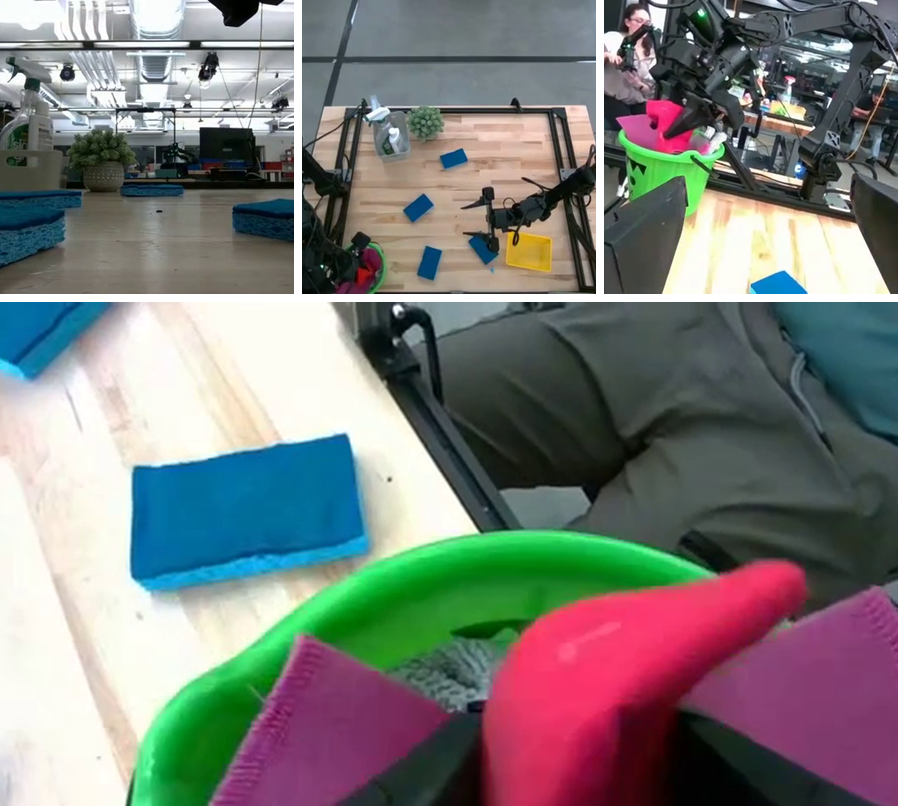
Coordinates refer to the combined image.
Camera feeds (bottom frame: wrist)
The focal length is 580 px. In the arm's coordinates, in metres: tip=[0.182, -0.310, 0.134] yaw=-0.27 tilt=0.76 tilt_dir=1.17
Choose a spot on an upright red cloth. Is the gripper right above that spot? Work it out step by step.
Upright red cloth: pixel (601, 711)
Spot straight below the gripper: (579, 727)
Offset right in the image ≈ -0.003 m
Offset up in the image ≈ -0.004 m
Image right, in the arm's axes = (cos(yaw), sin(yaw)) = (cos(-0.27), sin(-0.27)) = (0.964, -0.267)
Image up, in the arm's axes = (-sin(yaw), cos(yaw)) = (0.267, 0.964)
Move = offset right · image right + offset up · image up = -0.003 · (0.964, -0.267) + (-0.004) · (0.267, 0.964) = (-0.004, -0.003) m
Goal = tip + move = (0.182, -0.310) + (-0.004, -0.003) = (0.178, -0.313) m
Distance to move = √((-0.004)² + (-0.003)²) = 0.005 m
Lined up (within 0.02 m)? 0.005 < 0.02, so yes
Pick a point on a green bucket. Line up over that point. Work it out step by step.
Green bucket: pixel (539, 569)
Spot straight below the gripper: (579, 727)
Offset right in the image ≈ -0.006 m
Offset up in the image ≈ 0.043 m
Image right, in the arm's axes = (cos(yaw), sin(yaw)) = (cos(-0.27), sin(-0.27)) = (0.964, -0.267)
Image up, in the arm's axes = (-sin(yaw), cos(yaw)) = (0.267, 0.964)
Move = offset right · image right + offset up · image up = -0.006 · (0.964, -0.267) + 0.043 · (0.267, 0.964) = (0.006, 0.043) m
Goal = tip + move = (0.182, -0.310) + (0.006, 0.043) = (0.188, -0.267) m
Distance to move = √(0.006² + 0.043²) = 0.043 m
Lined up to begin with (within 0.02 m)? 0.043 ≥ 0.02, so no
